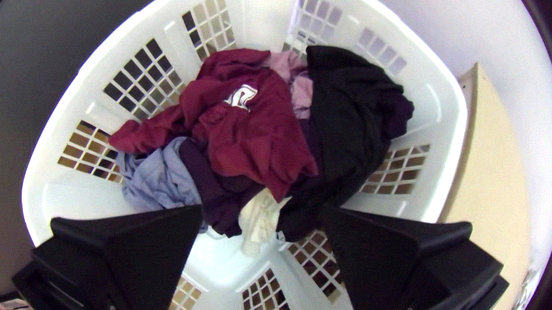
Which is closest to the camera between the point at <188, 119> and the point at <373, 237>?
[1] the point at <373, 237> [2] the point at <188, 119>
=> [1]
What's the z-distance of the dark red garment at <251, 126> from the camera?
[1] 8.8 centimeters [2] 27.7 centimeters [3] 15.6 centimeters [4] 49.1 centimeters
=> [2]
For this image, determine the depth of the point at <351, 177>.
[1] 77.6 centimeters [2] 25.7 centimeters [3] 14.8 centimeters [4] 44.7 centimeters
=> [2]
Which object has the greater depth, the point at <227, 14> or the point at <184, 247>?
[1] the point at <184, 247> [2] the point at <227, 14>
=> [2]
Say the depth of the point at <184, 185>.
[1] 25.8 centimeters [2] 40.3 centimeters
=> [1]
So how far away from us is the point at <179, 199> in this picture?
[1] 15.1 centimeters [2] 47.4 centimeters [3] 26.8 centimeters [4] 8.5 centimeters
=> [3]
